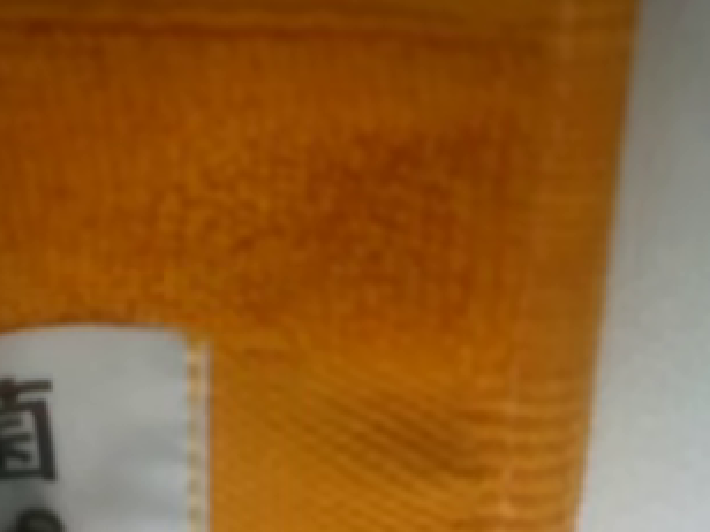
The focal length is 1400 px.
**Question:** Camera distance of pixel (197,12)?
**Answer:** 10.0 cm.

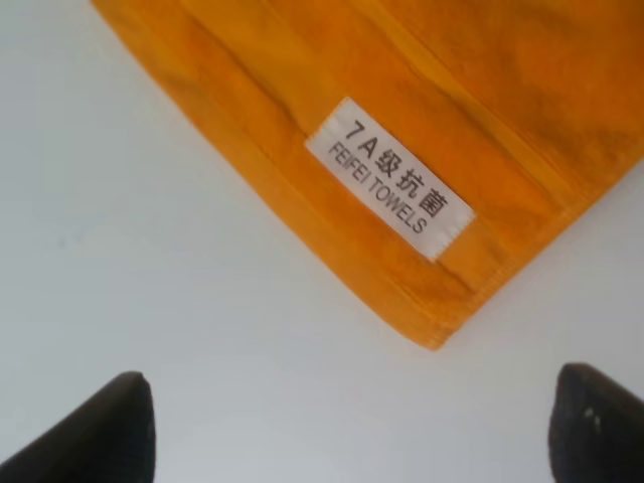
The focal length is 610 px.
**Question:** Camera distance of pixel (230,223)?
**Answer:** 29.0 cm.

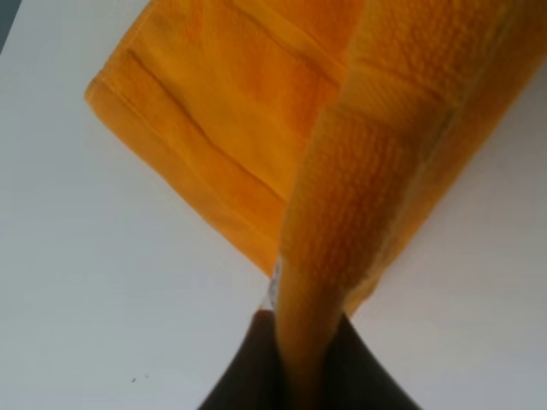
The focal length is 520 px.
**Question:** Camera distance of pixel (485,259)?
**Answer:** 20.0 cm.

